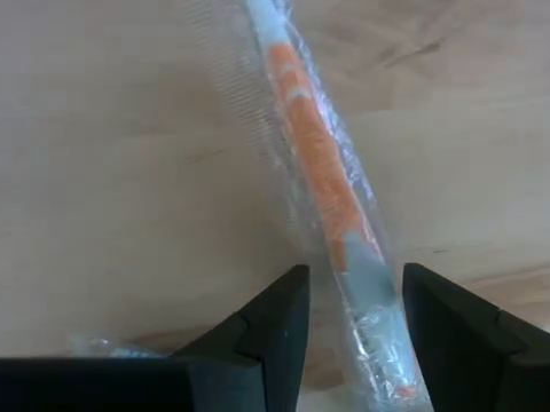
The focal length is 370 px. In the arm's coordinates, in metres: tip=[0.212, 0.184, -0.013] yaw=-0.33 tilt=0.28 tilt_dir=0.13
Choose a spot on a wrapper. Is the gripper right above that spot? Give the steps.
Wrapper: at (256, 61)
Spot straight below the gripper: (359, 274)
Error right in the picture ≈ -0.027 m
Error up in the picture ≈ 0.058 m
Picture right, in the arm's axes = (cos(yaw), sin(yaw)) = (cos(-0.33), sin(-0.33)) = (0.946, -0.324)
Picture up, in the arm's axes = (-sin(yaw), cos(yaw)) = (0.324, 0.946)
Move = error right × picture right + error up × picture up = -0.027 × (0.946, -0.324) + 0.058 × (0.324, 0.946) = (-0.007, 0.064) m
Target = tip + move = (0.212, 0.184) + (-0.007, 0.064) = (0.205, 0.248) m
Length of the move = √((-0.007)² + 0.064²) = 0.064 m
Lined up (within 0.02 m)? 0.064 ≥ 0.02, so no
